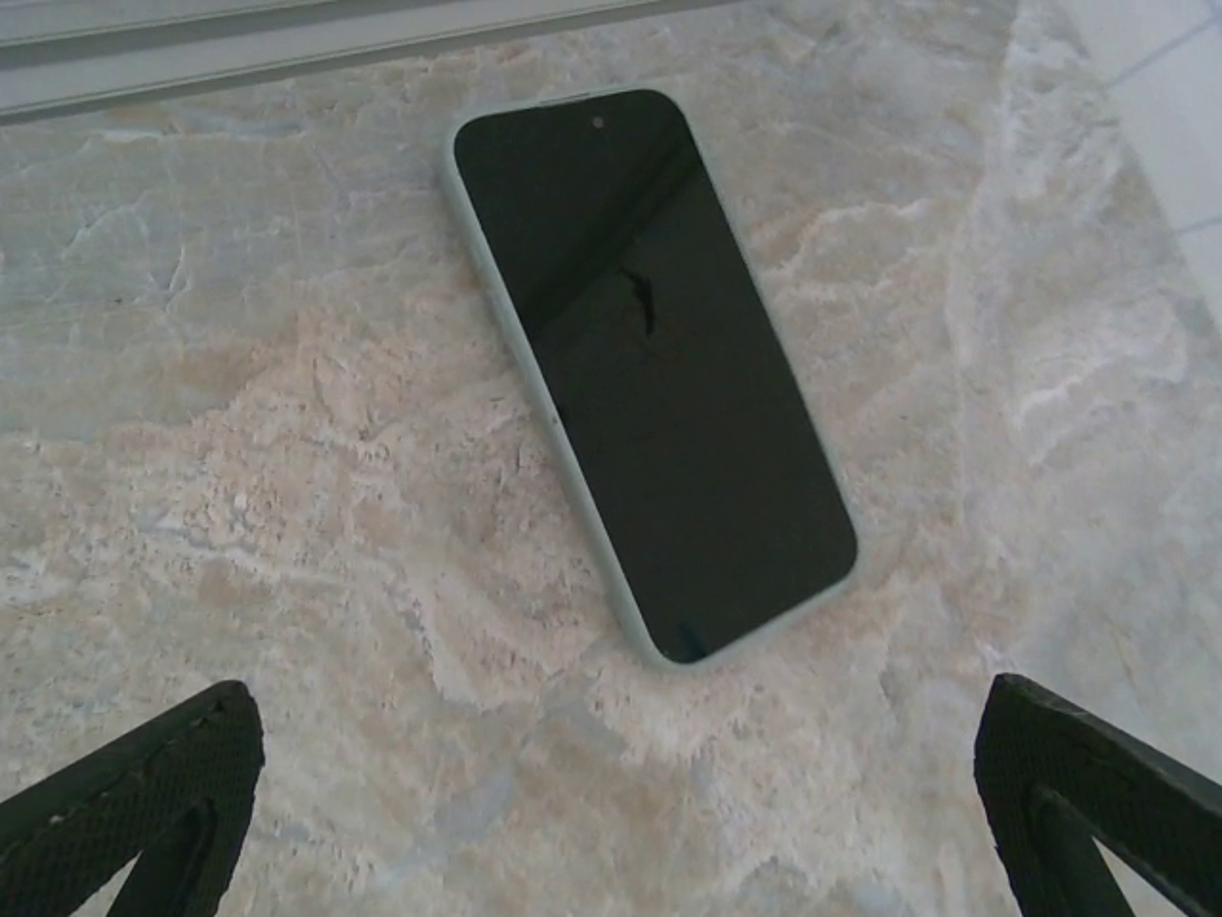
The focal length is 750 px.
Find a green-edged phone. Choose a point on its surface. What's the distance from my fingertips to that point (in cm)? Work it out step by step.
Where the fingertips would meet: at (619, 720), depth ≈ 9.6 cm
Green-edged phone: at (650, 363), depth ≈ 19.2 cm
Forward = object depth − fingertip depth = 19.2 − 9.6 = 9.6 cm
Right of the fingertips ≈ 0.9 cm
Down from the fingertips ≈ -5.8 cm
Straight-line distance = √(forward² + right² + down²) = √(9.6² + 0.9² + (-5.8)²) = 11.3 cm
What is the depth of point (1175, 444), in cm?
28.6
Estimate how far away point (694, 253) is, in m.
0.203
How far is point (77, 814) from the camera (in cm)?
6.5
